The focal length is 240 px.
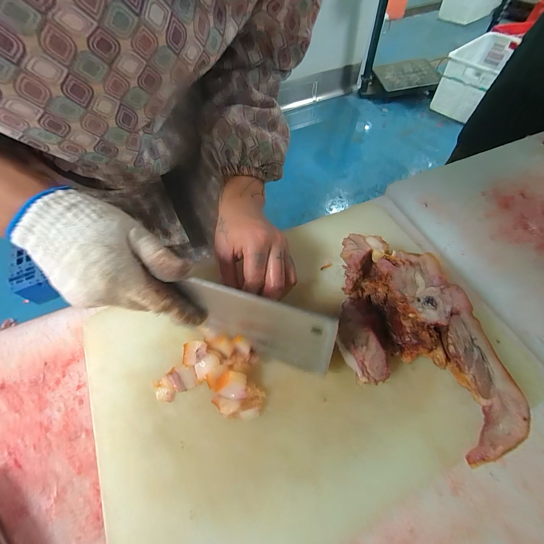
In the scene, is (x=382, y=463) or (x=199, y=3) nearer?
(x=199, y=3)

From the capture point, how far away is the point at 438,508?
0.768ft

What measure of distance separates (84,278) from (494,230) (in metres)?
0.566

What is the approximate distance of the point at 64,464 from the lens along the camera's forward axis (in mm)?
259

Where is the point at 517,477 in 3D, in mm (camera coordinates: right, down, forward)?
(243, 204, 242)

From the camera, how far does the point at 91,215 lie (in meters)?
0.207

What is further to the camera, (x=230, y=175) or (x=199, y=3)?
(x=230, y=175)

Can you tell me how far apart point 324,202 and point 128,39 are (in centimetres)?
159.4

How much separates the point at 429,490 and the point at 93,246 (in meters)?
0.383

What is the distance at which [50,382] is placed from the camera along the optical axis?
11.65 inches

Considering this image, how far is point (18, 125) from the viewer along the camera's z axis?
168 millimetres

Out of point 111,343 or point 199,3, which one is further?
point 111,343

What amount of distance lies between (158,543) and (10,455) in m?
0.196

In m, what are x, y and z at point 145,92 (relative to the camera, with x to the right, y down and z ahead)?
(-0.095, -0.134, 0.182)

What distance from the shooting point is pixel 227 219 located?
0.293 meters

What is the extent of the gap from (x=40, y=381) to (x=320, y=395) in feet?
1.101

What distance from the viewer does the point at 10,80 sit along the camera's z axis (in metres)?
0.141

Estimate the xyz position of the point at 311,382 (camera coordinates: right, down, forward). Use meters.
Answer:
(0.043, 0.120, 0.265)

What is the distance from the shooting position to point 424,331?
0.244 m

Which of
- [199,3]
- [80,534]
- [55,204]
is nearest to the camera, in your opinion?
[199,3]

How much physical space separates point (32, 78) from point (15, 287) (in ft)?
4.883

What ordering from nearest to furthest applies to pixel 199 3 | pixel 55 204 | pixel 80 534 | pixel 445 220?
pixel 199 3
pixel 55 204
pixel 80 534
pixel 445 220

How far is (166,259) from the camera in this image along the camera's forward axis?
8.60 inches
